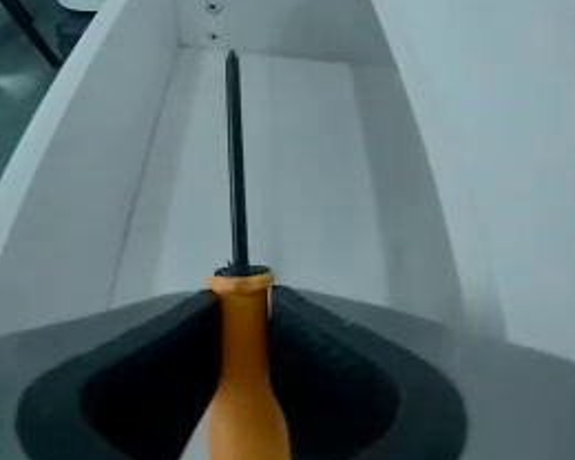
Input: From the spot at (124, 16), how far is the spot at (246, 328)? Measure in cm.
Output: 17.1 centimetres.
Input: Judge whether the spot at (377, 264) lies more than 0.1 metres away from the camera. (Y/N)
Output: Y.
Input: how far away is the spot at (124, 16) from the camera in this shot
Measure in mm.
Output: 146 millimetres.
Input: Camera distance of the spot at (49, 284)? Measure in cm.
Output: 12.6 centimetres.
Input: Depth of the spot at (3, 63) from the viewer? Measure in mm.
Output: 954 millimetres.
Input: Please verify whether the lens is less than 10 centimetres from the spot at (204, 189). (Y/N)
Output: N.
